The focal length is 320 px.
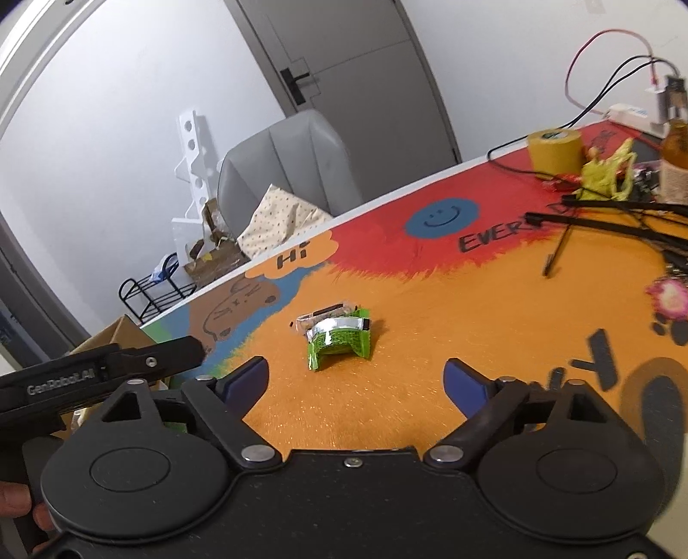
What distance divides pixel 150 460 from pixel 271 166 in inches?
42.35

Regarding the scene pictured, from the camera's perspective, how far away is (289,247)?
50.5 centimetres

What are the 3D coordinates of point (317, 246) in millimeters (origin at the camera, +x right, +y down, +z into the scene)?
(-52, -55, 466)

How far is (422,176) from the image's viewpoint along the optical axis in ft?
6.34

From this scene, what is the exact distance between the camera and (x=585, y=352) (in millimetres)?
177

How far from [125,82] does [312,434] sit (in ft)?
7.29

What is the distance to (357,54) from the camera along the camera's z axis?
1479 millimetres

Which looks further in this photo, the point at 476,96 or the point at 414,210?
the point at 476,96

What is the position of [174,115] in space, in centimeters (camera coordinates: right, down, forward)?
(-106.9, -100.8, 151.7)

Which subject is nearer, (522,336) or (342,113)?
(522,336)

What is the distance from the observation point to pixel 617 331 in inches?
6.79

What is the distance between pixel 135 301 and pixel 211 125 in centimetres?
151.1

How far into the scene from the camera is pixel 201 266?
1736mm

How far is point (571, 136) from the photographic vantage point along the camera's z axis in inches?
12.22

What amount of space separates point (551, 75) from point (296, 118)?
82.3 cm

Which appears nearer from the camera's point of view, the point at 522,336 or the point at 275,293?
the point at 522,336

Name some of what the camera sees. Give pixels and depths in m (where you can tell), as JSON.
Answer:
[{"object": "cardboard box", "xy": [114, 337]}, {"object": "green snack packet", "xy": [339, 339], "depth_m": 0.262}, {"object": "clear-wrapped snack bar", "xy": [327, 314]}, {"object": "yellow tape roll", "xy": [555, 148], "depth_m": 0.317}]

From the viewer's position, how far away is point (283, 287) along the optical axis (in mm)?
416
